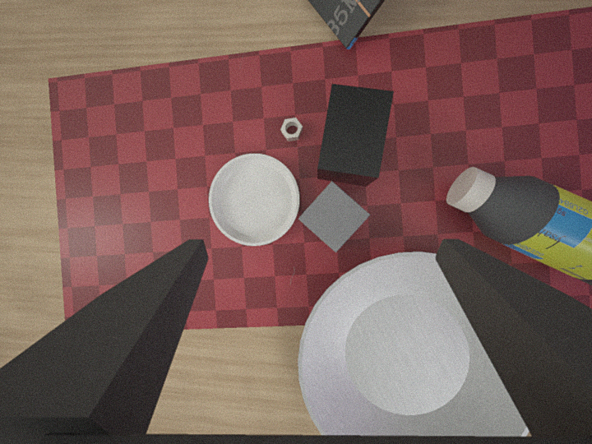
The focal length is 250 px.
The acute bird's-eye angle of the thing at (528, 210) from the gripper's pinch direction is 26°.
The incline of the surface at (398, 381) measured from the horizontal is 0°.
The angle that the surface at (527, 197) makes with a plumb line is 62°.
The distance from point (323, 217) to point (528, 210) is 129 millimeters.
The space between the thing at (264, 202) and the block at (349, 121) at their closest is 18 millimeters.
